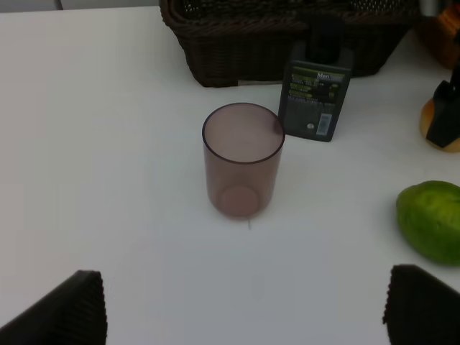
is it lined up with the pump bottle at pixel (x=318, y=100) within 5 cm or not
No.
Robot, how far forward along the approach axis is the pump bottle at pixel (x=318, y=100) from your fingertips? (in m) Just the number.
0.329
